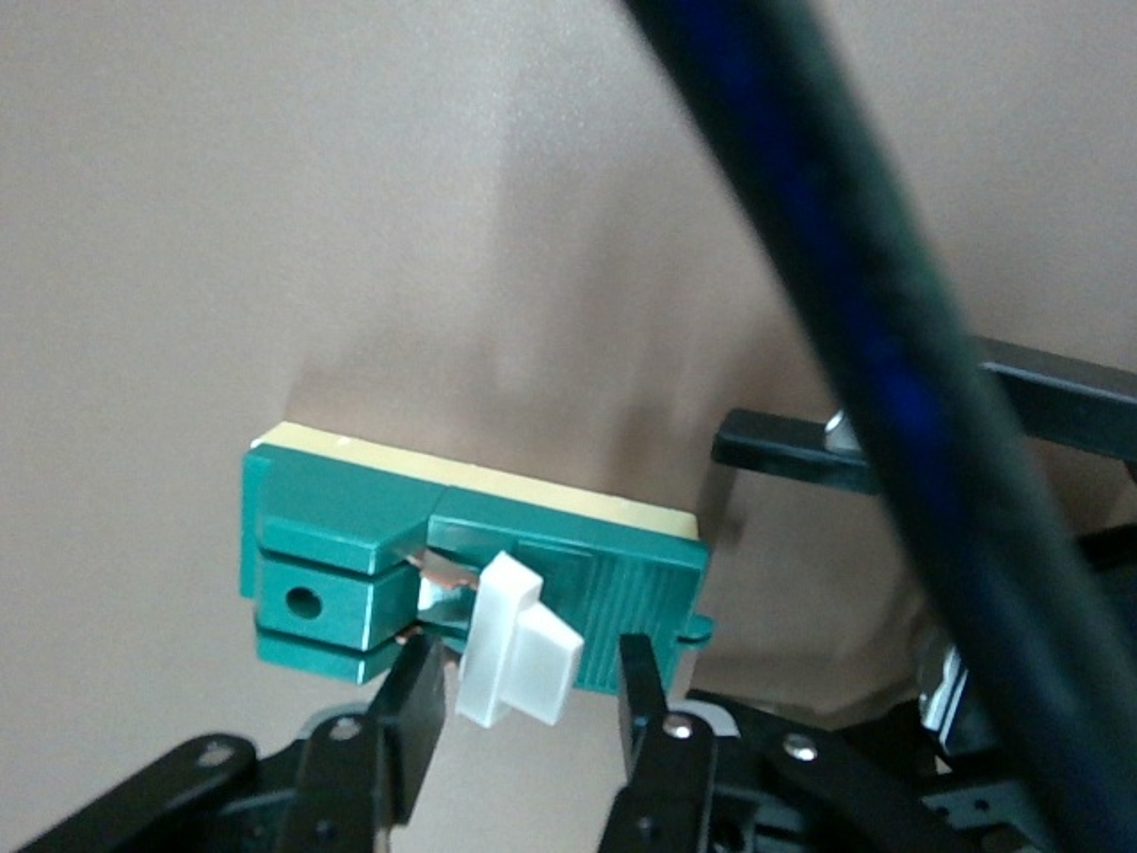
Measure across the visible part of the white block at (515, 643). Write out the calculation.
Physical span ~ 2.5 cm
Opposite edges: (469, 634), (580, 657)
Span in pixels = sqrt((580 - 469)**2 + (657 - 634)**2) = 113 px
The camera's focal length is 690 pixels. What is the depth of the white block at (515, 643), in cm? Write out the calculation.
Distance from the camera = focal length * physical span / span in pixels = 690 * 2.5 / 113 = 15.3 cm
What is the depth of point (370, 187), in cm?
17.0
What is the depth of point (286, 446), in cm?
18.1
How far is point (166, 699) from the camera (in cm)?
23.5
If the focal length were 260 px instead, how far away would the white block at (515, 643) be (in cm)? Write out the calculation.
Distance from the camera = focal length * physical span / span in pixels = 260 * 2.5 / 113 = 5.8 cm
